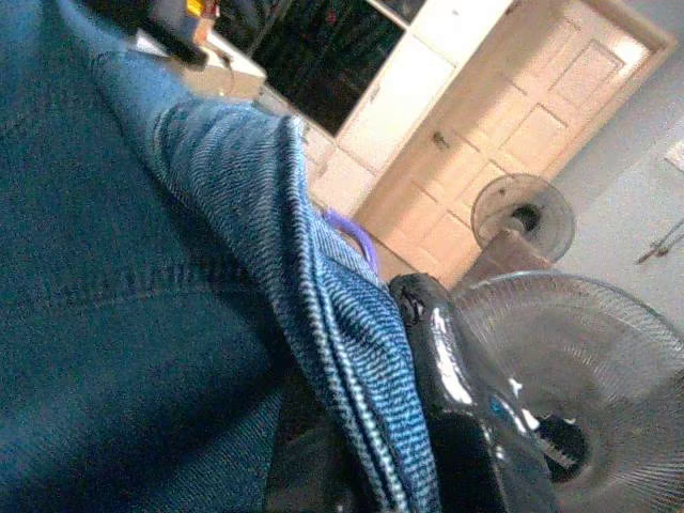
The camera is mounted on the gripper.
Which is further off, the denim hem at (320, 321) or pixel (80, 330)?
pixel (80, 330)
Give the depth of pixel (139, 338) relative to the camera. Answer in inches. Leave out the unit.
4.0
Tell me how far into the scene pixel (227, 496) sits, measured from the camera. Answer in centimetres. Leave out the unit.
8.0
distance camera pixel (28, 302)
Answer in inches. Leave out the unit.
4.5
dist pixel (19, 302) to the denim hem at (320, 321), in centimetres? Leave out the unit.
10.0
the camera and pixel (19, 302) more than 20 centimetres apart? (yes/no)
No
